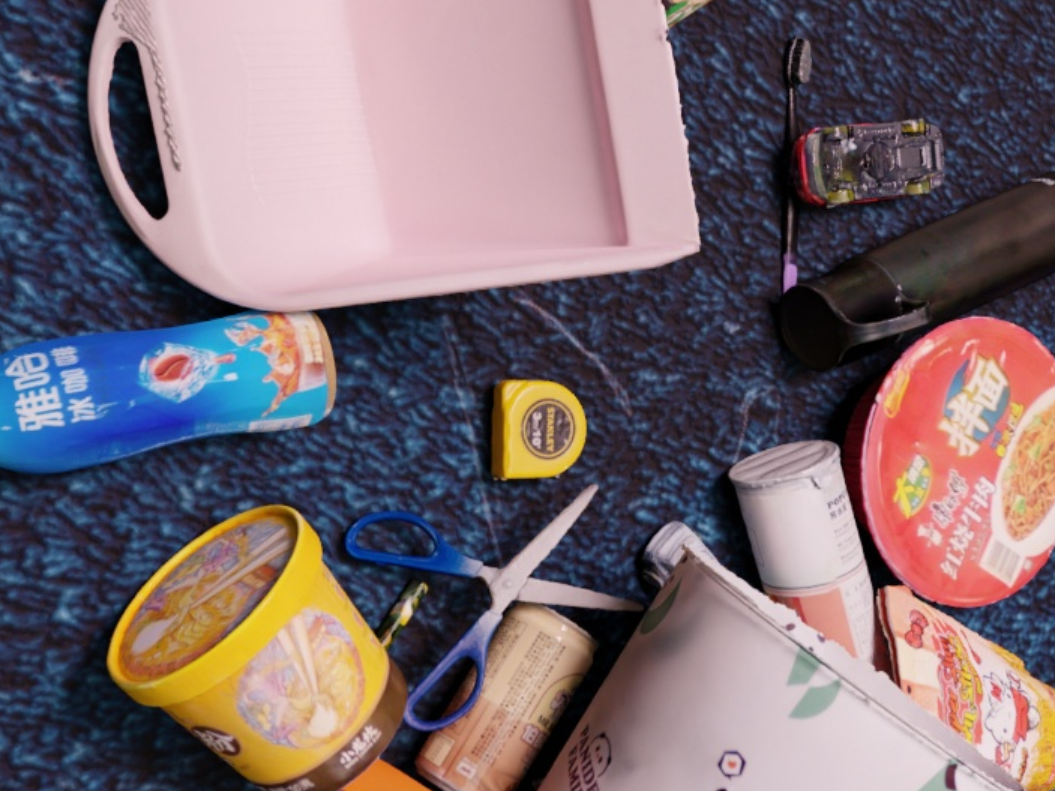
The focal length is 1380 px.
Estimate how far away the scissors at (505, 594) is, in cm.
76.6
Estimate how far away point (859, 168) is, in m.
0.877
